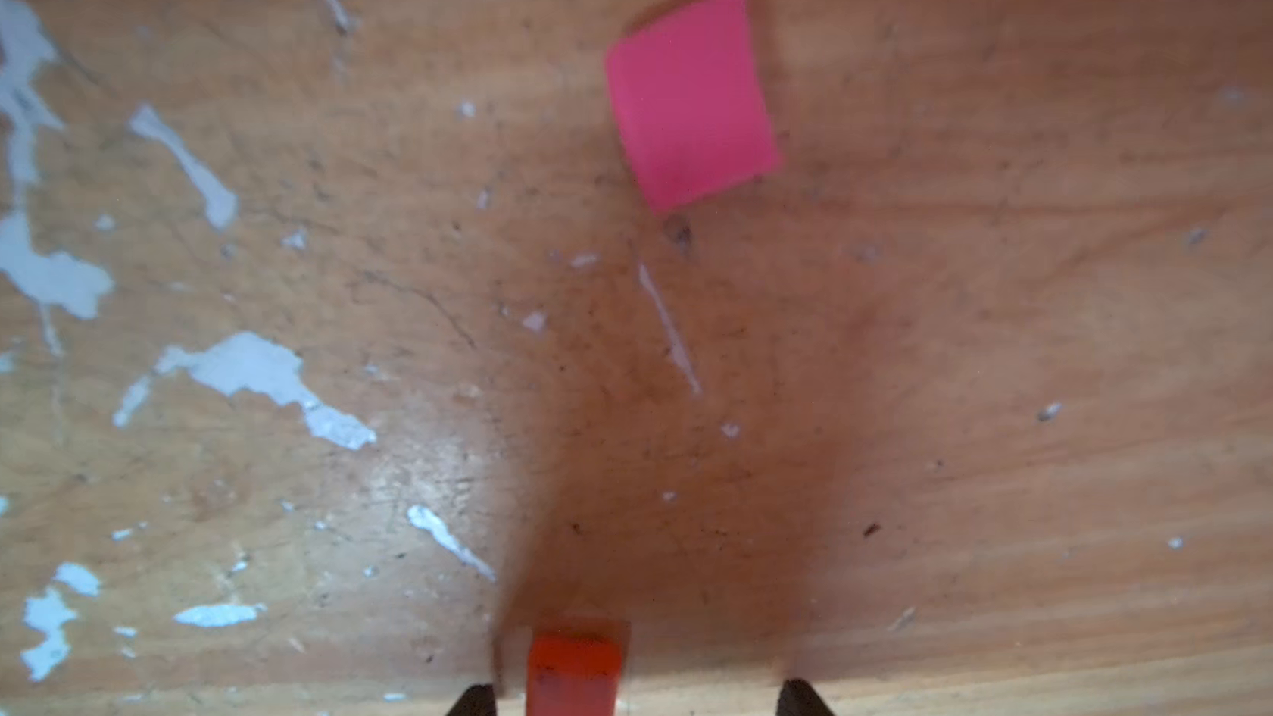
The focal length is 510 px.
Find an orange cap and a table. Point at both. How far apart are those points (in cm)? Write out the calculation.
Orange cap: pixel (573, 690), depth ≈ 9.6 cm
Table: pixel (1031, 529), depth ≈ 9.3 cm
Offset in the image plane ≈ 8.9 cm
Depth offset = 9.6 - 9.3 = 0.3 cm
Total distance = sqrt(offset in the image plane^2 + depth offset^2) = sqrt(8.9^2 + 0.3^2) = 8.9 cm
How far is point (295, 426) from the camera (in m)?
0.082
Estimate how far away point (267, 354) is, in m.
0.078
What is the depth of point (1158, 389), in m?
0.084
